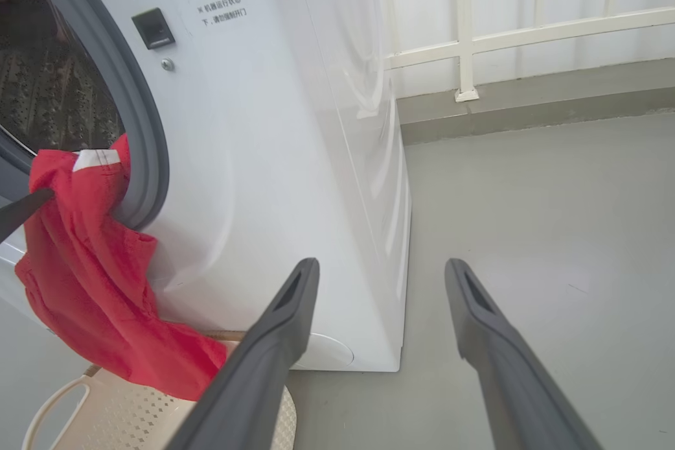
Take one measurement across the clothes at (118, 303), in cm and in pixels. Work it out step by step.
True size ≈ 28.3 cm
Edge pixels: (44, 149), (160, 391)
Apparent size = √((160 - 44)² + (391 - 149)²) = 268 px
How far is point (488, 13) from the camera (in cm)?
87.1
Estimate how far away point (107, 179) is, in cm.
29.7
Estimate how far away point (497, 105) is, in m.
0.914
